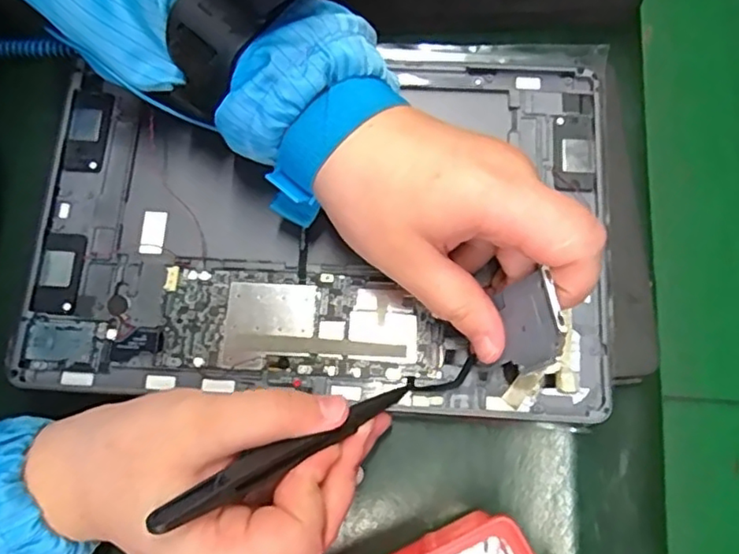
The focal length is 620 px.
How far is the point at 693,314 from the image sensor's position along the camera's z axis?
309 mm

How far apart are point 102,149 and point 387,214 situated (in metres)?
0.161

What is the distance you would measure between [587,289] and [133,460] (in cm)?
16.5

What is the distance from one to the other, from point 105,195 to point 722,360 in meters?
0.306

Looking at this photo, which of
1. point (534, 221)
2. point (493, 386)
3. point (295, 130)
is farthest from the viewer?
point (493, 386)

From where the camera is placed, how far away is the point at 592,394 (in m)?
0.262

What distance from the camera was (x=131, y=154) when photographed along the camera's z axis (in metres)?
0.300

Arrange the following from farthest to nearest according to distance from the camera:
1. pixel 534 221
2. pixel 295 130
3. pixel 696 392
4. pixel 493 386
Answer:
pixel 696 392 → pixel 493 386 → pixel 295 130 → pixel 534 221

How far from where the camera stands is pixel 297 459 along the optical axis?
0.222m

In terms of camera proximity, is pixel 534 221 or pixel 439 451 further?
pixel 439 451

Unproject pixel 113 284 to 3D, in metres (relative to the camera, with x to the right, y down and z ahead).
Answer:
(-0.116, 0.004, 0.282)

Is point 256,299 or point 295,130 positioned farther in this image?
point 256,299

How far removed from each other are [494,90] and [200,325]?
0.583ft

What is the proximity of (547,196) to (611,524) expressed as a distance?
15.6 centimetres

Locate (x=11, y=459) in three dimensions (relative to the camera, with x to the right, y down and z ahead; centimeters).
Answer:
(-12.7, 6.4, 22.2)

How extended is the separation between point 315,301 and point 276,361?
3.1 centimetres

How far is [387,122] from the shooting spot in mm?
226

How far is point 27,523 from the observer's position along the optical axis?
21.7 cm

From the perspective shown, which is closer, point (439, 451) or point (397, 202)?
point (397, 202)

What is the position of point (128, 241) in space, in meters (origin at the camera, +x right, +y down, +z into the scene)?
(-0.111, -0.016, 0.288)

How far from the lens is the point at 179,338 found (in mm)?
275

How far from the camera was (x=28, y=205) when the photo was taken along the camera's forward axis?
1.063ft

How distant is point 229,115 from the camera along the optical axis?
235 millimetres
